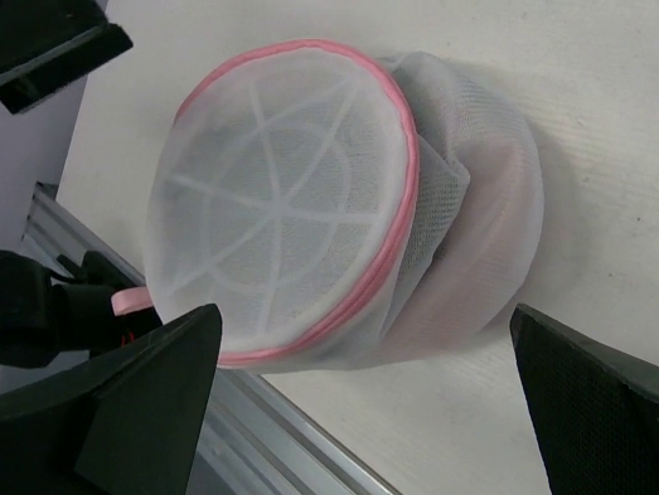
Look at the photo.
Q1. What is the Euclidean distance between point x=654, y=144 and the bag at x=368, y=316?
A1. approx. 16.1 centimeters

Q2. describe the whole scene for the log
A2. A white mesh item with a pink rim and a spoked pattern on its round face lies on a pale tabletop. Two dark gripper fingers come in from the lower left and lower right. More black hardware and a metal rail are visible on the left.

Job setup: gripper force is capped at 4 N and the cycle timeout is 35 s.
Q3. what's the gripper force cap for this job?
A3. The gripper force is capped at 4 N.

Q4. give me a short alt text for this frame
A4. Wrist camera view of a workspace

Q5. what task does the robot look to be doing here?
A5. Probably handling a soft mesh item

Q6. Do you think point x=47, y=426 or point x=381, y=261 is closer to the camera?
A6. point x=47, y=426

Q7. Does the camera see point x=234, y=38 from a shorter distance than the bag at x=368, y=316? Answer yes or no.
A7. no

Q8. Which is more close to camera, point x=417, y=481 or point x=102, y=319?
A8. point x=417, y=481

